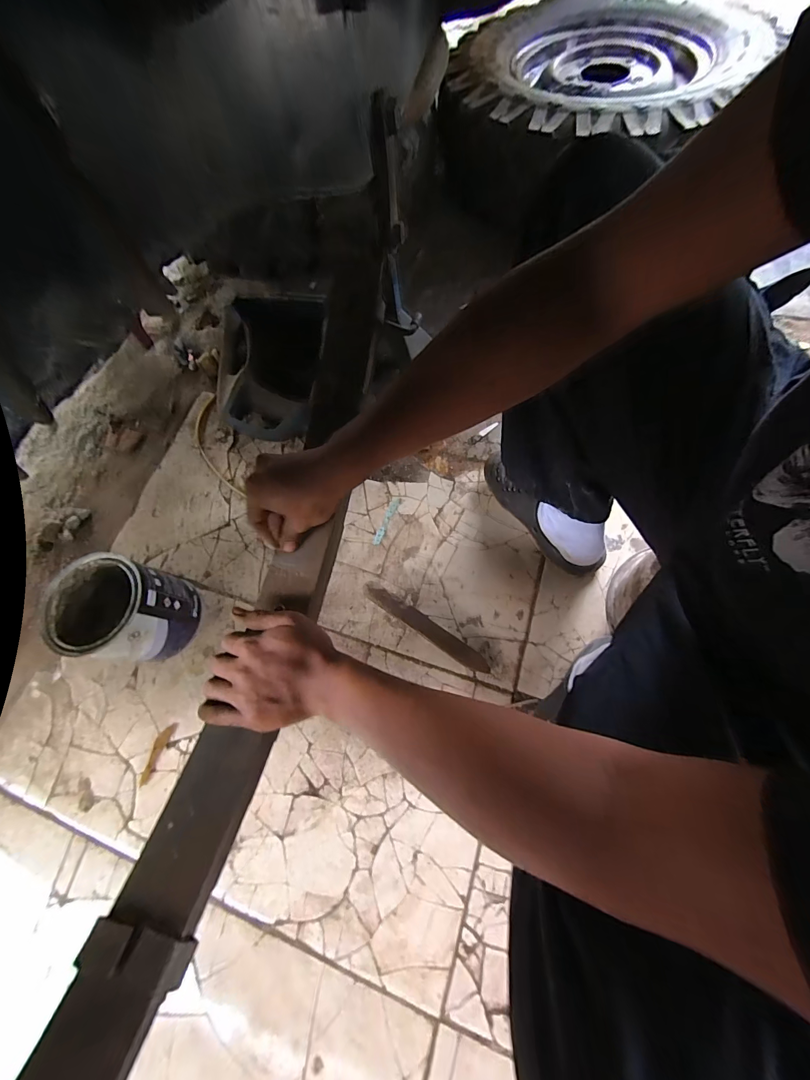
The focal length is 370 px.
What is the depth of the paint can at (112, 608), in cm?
61.4
